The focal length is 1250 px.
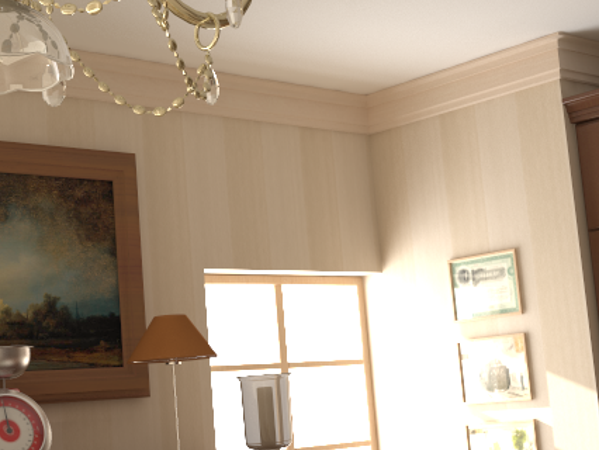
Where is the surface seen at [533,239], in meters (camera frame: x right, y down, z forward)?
(0.70, 0.04, 3.74)

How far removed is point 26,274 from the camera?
3234 mm

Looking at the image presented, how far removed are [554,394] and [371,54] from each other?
1.14 m

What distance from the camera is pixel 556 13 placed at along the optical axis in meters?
3.47

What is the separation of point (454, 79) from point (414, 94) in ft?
0.60

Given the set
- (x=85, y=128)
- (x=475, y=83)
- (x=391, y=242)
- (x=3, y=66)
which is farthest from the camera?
(x=391, y=242)

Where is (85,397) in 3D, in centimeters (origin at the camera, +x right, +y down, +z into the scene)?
(-57, 45, 328)

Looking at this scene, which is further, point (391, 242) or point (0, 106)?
point (391, 242)

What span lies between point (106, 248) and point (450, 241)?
1156 mm

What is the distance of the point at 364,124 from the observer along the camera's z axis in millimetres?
4223

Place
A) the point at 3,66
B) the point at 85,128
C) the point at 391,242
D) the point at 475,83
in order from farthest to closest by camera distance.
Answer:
the point at 391,242, the point at 475,83, the point at 85,128, the point at 3,66

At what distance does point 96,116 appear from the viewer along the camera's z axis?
11.5ft

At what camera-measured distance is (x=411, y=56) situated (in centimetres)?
379

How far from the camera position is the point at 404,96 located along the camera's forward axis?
162 inches

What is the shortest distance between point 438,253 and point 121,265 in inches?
43.4

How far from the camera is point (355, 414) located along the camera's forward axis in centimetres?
426

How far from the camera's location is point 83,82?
3460mm

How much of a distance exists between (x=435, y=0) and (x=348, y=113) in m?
0.95

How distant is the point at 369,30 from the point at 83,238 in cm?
98

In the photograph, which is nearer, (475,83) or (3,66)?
(3,66)

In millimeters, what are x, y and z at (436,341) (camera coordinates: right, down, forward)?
(438, 371, 4006)

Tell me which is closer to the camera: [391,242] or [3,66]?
[3,66]

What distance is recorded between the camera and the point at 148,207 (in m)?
3.57
